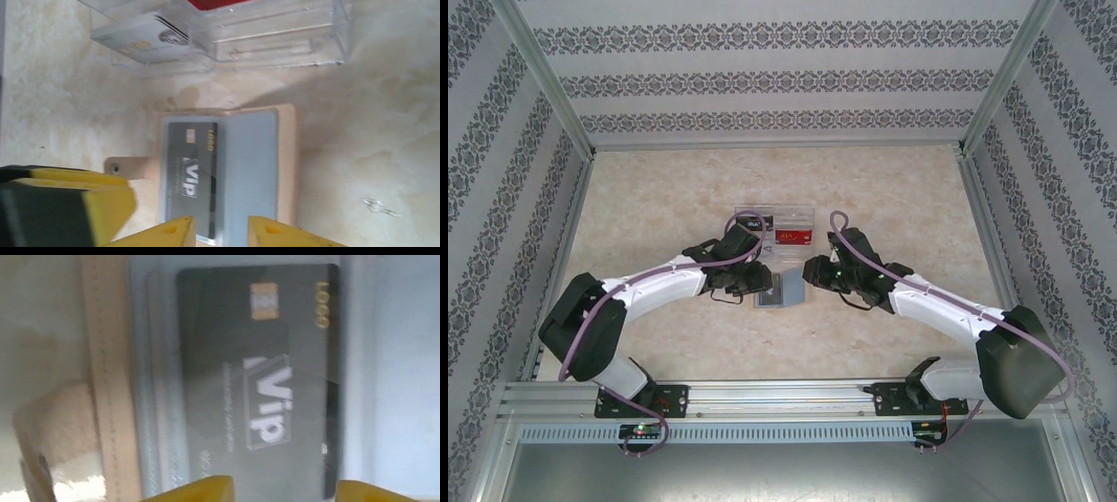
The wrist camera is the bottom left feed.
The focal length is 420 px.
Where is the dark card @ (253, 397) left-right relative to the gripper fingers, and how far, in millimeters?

Roughly 11 millimeters to the left.

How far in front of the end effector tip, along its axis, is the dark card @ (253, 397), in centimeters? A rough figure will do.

About 5 centimeters.

